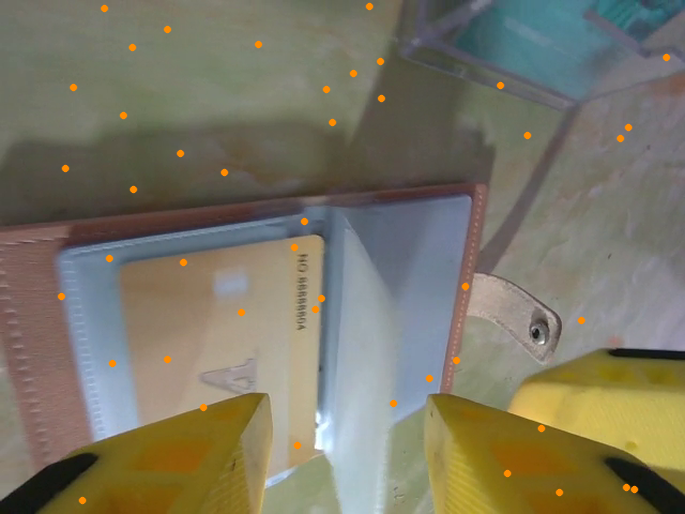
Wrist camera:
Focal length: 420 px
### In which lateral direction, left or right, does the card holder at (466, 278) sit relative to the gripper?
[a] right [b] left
[a]

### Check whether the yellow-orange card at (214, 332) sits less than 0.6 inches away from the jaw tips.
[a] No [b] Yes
[a]

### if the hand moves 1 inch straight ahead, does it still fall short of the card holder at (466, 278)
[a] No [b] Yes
[b]

